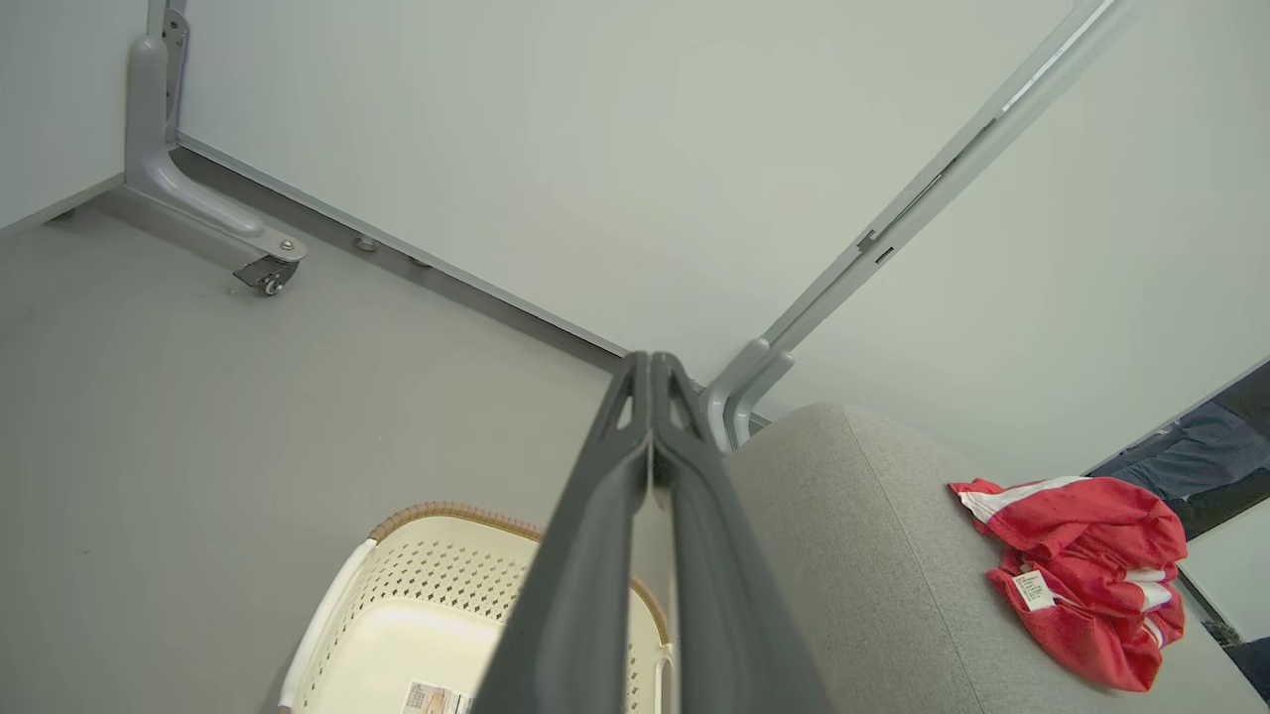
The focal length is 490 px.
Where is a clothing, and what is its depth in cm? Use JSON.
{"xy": [1081, 575], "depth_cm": 44.0}
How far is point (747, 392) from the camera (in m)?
0.96
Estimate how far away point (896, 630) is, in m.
0.43
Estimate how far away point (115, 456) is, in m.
0.43
